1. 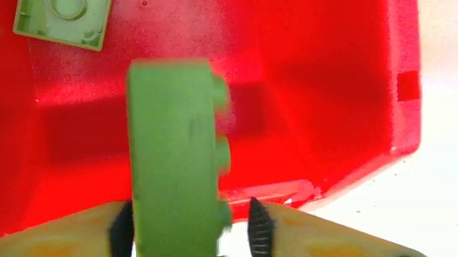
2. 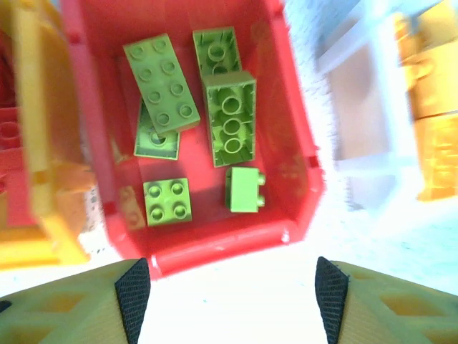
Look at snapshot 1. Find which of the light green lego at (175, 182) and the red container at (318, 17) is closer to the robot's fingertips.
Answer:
The light green lego.
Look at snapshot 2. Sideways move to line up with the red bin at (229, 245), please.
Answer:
About 0.1 inches to the left.
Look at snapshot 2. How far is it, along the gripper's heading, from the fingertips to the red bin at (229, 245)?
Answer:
About 3.0 inches, forward only.
